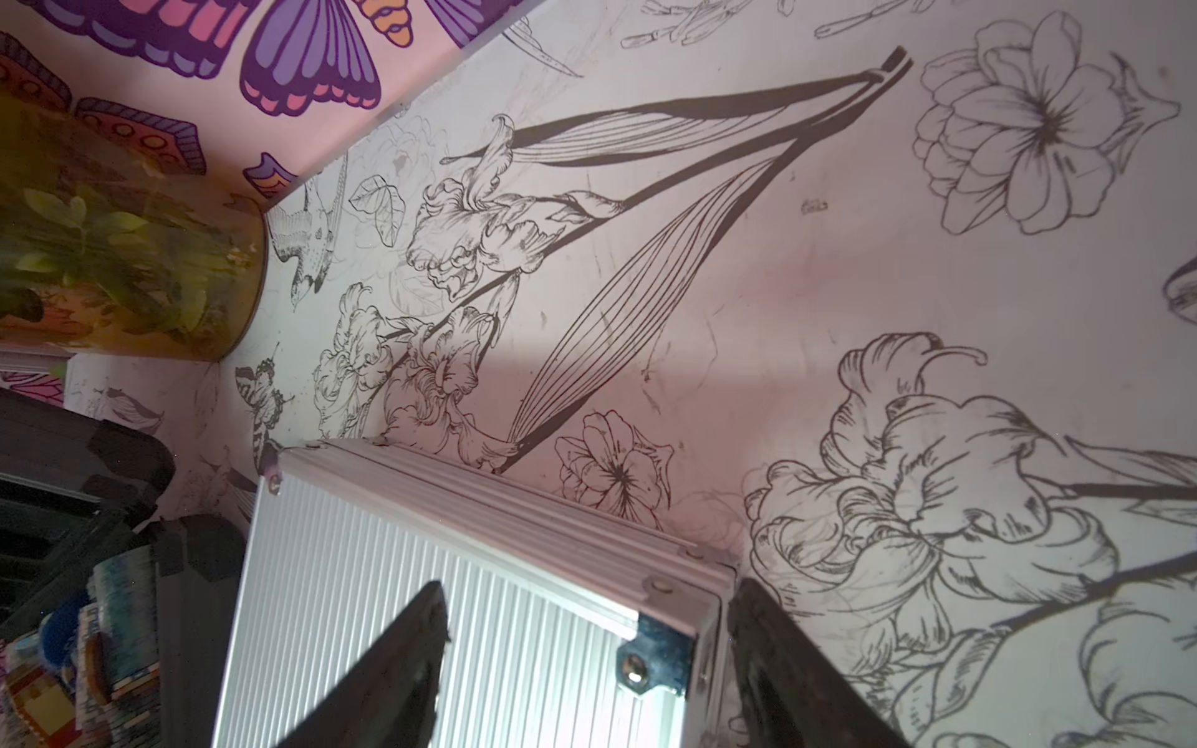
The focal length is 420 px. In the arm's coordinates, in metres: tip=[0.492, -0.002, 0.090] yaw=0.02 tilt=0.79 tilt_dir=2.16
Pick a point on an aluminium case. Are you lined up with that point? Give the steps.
Aluminium case: pixel (362, 551)
Where the gripper would land if it went straight down: (683, 543)
Offset right in the picture ~ -0.112 m
Offset up in the picture ~ -0.006 m
Picture right, in the arm's axes = (cos(yaw), sin(yaw)) = (cos(0.02), sin(0.02)) = (1.000, 0.020)
Picture up, in the arm's axes = (-sin(yaw), cos(yaw)) = (-0.020, 1.000)
Move = offset right * picture right + offset up * picture up = -0.112 * (1.000, 0.020) + (-0.006) * (-0.020, 1.000) = (-0.112, -0.008) m
Target = tip + move = (0.492, -0.002) + (-0.112, -0.008) = (0.380, -0.010) m
Length of the move = sqrt((-0.112)**2 + (-0.008)**2) = 0.112 m
Lined up (within 0.02 m)? 0.112 >= 0.02, so no
